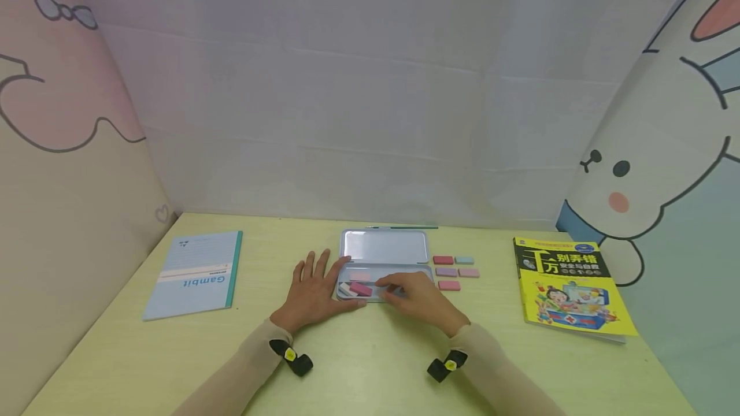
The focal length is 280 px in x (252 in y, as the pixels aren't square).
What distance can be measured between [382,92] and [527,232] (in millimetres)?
528

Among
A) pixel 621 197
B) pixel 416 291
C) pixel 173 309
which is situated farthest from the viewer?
pixel 621 197

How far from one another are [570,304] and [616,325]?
0.236 ft

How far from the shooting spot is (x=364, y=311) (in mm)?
521

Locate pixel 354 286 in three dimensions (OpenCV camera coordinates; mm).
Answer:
(-35, 172, 547)

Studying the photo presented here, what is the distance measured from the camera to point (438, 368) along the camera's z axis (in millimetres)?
424

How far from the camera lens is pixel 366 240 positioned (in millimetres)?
609

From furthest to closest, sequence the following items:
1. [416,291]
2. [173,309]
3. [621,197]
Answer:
[621,197], [173,309], [416,291]

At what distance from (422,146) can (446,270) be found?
299 mm

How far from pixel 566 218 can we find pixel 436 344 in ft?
1.64

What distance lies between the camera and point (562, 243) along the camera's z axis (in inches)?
25.50

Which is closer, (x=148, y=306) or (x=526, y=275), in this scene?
(x=148, y=306)

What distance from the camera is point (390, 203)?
2.174ft

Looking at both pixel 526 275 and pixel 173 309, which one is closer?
pixel 173 309

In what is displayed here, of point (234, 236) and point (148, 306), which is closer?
point (148, 306)

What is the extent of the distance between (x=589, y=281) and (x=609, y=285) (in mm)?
32

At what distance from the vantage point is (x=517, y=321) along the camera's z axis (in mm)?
527

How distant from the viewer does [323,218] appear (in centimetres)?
70.5

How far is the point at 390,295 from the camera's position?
48.2 cm

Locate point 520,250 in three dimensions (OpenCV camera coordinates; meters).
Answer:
(0.355, 0.112, 0.656)

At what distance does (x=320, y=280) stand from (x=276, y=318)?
0.11 m

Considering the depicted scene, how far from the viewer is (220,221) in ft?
2.25

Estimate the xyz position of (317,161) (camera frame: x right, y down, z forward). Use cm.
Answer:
(-11.7, -11.1, 59.8)
